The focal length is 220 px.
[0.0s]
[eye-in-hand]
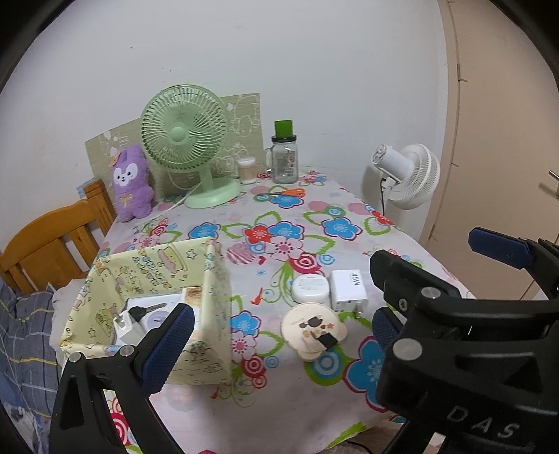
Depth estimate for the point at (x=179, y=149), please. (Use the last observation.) Approximately 39.8 cm
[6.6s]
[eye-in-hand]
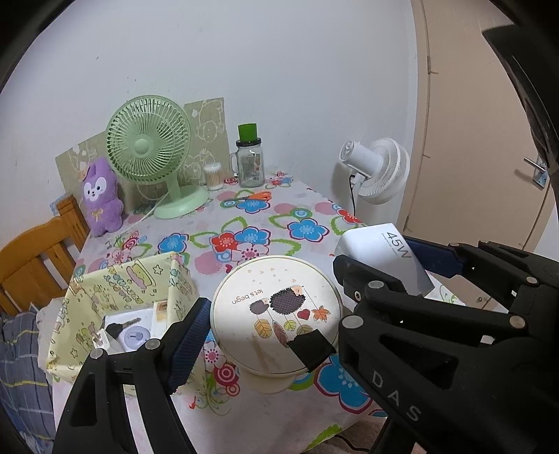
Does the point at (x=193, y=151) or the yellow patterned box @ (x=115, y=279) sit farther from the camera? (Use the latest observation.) The point at (x=193, y=151)
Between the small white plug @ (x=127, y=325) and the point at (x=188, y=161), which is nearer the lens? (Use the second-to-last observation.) The small white plug @ (x=127, y=325)
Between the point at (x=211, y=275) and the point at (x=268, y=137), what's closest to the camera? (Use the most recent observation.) The point at (x=211, y=275)
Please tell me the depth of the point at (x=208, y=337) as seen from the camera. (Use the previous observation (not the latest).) Approximately 15.6 cm
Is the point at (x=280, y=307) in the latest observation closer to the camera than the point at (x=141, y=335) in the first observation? Yes
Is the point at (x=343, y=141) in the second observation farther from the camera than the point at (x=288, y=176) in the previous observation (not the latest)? Yes
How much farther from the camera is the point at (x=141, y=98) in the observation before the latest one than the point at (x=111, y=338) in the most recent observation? 23.0 cm
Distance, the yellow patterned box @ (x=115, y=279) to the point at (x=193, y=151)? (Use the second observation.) Approximately 50.5 cm
